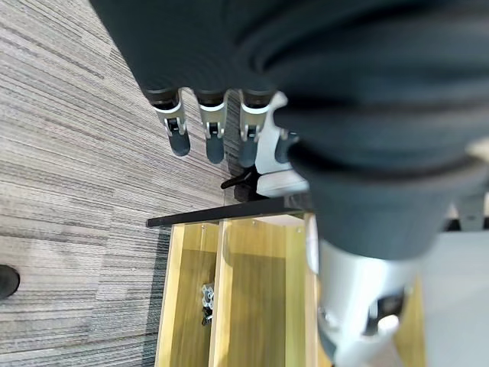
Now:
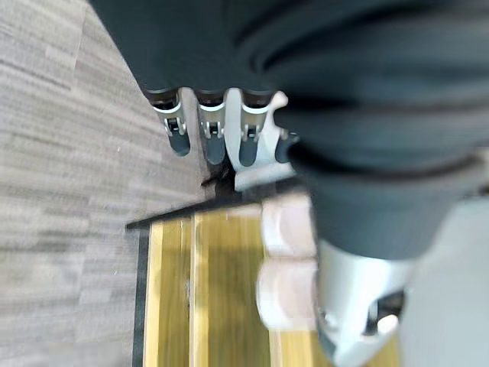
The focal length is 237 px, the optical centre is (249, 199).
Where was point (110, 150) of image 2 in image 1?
[137, 143]
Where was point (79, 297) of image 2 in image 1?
[97, 292]
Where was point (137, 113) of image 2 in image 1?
hidden
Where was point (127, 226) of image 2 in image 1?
[149, 222]
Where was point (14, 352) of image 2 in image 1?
[27, 343]
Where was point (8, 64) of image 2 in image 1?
[46, 47]
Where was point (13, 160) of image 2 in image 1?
[43, 147]
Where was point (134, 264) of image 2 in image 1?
[152, 261]
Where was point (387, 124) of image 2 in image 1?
on the gripper
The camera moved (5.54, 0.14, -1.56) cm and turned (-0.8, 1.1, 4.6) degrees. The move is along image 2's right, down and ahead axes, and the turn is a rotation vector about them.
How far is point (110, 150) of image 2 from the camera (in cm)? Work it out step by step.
Same point in image 1: (137, 143)
Lens distortion: small
With the camera's turn undone = (137, 143) rotated by (0.8, -1.1, -4.6) degrees = (127, 148)
Disparity in x = 127 - 110 = 17 px
Pixels from centre = 127 - 249 = -122 px
Depth = (focal length * move right - pixels from centre * move ahead) / disparity = (237 * 5.54 - (-122) * (-1.56)) / 17 = (1312.98 - 190.32) / 17 = 1122.66 / 17 = 66.0 cm
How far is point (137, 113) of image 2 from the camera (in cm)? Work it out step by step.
Same point in image 1: hidden, so can't triangulate
Depth by eye ~ 74.7 cm
